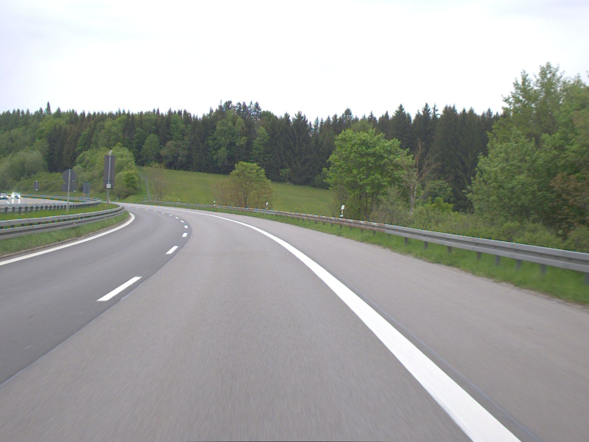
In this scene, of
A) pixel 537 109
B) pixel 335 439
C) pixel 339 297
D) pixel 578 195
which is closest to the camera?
pixel 335 439

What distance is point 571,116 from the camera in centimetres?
5020

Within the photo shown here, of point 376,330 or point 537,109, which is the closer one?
point 376,330

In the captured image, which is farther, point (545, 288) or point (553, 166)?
point (553, 166)

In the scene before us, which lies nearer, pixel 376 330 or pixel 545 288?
pixel 376 330

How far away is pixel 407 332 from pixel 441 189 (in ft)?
214

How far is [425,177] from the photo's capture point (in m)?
79.8

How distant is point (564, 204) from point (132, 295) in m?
30.7

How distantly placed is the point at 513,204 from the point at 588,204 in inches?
127

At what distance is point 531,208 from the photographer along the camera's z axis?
48.0 meters

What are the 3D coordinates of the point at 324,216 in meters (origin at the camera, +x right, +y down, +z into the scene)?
(1.72, -0.29, 73.26)

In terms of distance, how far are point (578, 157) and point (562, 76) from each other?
46.7ft

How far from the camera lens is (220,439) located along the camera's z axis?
812 cm

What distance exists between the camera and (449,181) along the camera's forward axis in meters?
79.9

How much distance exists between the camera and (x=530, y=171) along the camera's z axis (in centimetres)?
4875

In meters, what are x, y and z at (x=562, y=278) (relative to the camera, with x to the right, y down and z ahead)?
(4.71, 1.01, 22.25)

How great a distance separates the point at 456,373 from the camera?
451 inches

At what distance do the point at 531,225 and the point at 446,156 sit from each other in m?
32.0

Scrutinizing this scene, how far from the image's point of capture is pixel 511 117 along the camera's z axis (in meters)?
55.0

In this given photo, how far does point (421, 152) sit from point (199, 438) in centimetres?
7202

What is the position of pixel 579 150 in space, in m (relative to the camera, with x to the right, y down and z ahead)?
(10.89, -2.69, 48.32)

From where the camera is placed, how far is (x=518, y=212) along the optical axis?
48.1 meters

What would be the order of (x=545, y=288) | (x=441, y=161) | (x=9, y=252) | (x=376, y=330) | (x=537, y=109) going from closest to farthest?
(x=376, y=330) → (x=545, y=288) → (x=9, y=252) → (x=537, y=109) → (x=441, y=161)
